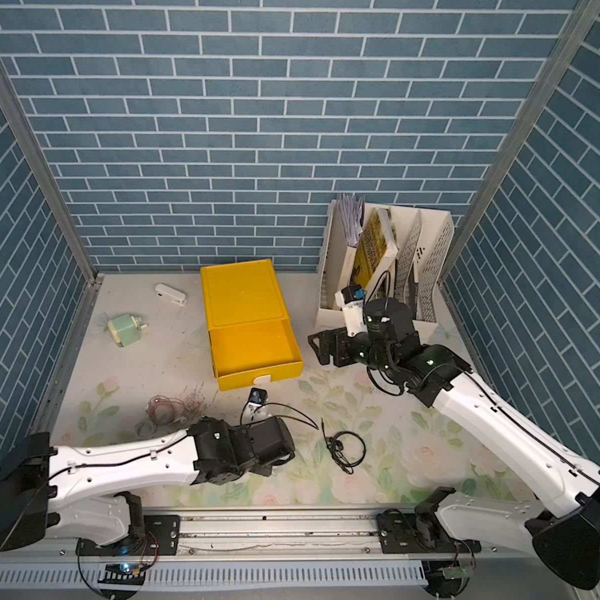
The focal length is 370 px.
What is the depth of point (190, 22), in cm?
73.8
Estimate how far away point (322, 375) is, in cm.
99.3
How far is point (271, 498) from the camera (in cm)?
80.1
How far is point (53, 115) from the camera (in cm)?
87.8
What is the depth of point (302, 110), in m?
0.877
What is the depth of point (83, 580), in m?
0.701
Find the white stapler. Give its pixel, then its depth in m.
(163, 291), 1.151 m
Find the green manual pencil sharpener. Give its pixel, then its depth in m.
(126, 328), 0.997 m
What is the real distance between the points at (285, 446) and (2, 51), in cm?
96.9
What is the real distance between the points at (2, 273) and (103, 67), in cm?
50.8
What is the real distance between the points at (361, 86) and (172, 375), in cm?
84.2
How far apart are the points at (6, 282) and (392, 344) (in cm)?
83.8
